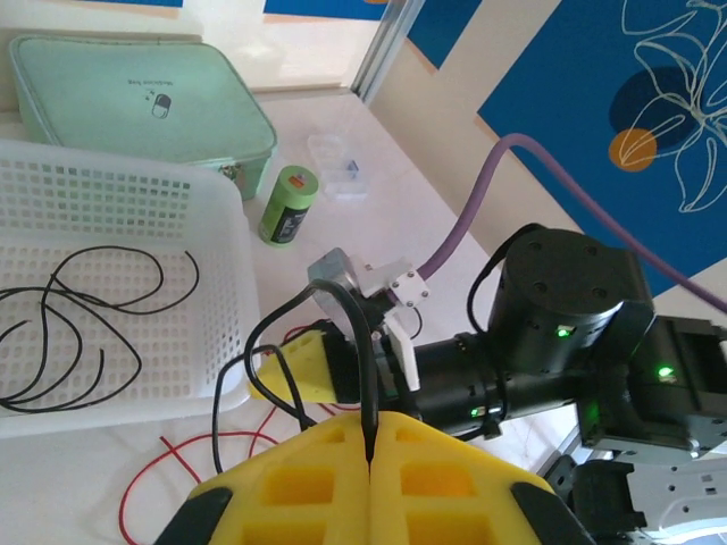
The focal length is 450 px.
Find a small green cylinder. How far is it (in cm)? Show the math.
Pixel: (297, 186)
Opposite edges: (270, 199), (305, 213)
Size in pixels = √((305 − 270)² + (213 − 199)²) = 38 px
Actual size ≈ 4.5 cm
Depth = focal length × actual size ÷ size in pixels = 450 × 4.5 ÷ 38 = 53.3 cm
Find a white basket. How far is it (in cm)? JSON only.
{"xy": [69, 201], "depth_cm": 44.8}
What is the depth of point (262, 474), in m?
0.068
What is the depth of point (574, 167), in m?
0.693
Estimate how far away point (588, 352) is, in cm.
23.1
